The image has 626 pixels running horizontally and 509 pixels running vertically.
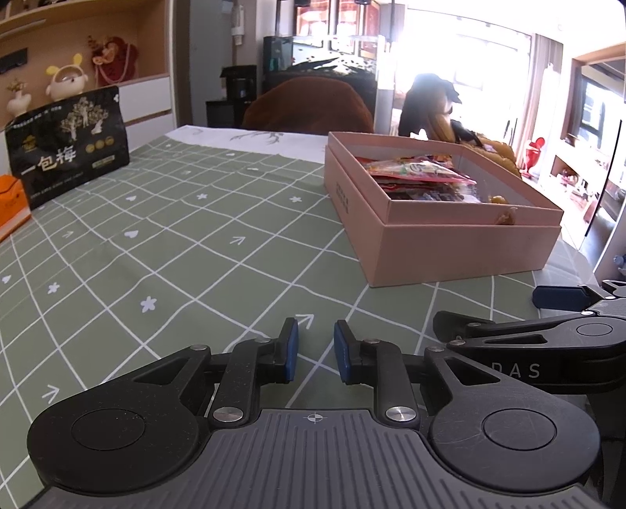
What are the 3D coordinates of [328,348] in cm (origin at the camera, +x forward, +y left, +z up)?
(16.4, -0.9, -5.1)

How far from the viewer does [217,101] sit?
1995 millimetres

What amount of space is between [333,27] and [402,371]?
3741 mm

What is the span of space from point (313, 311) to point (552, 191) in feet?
12.945

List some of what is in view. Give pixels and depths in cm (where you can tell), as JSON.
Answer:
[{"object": "pink box", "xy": [449, 243], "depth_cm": 19.2}, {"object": "orange box", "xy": [12, 199]}, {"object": "black plum snack bag", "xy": [70, 148]}, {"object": "packets", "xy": [414, 172], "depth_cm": 26.3}]

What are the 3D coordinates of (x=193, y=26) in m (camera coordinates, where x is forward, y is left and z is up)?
(2.105, 1.230, 2.381)

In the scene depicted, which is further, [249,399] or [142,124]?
[142,124]

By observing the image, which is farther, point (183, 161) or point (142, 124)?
point (142, 124)

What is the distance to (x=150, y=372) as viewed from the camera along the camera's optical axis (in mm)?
75

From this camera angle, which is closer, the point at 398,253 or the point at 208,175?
the point at 398,253

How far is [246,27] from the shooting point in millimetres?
1801

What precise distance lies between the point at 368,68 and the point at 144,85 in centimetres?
151.5

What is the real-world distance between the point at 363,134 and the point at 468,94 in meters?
4.642

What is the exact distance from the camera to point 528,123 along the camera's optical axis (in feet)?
10.497

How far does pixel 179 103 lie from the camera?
2.620 meters

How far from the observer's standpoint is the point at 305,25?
2.432 m

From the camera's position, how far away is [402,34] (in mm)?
3157

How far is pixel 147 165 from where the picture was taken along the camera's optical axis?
0.428 meters
